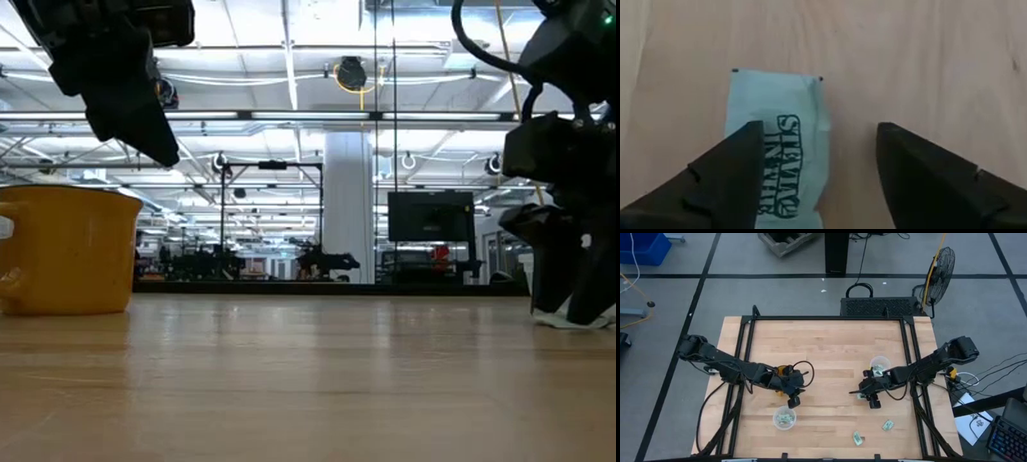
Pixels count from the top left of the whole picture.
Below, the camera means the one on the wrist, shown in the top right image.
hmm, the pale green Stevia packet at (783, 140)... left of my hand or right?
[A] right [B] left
[B] left

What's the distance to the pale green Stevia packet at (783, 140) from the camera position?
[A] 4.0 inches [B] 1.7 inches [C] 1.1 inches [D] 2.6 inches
[A] 4.0 inches

